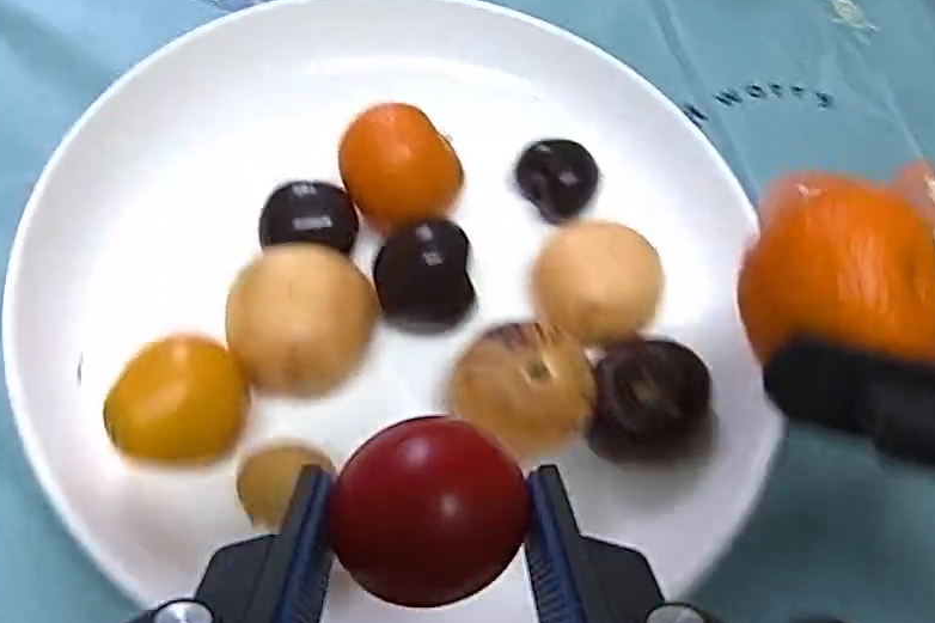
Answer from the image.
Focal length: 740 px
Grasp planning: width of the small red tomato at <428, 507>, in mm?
Maybe 31 mm.
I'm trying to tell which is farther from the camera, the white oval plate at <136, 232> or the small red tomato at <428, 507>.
The farther one is the white oval plate.
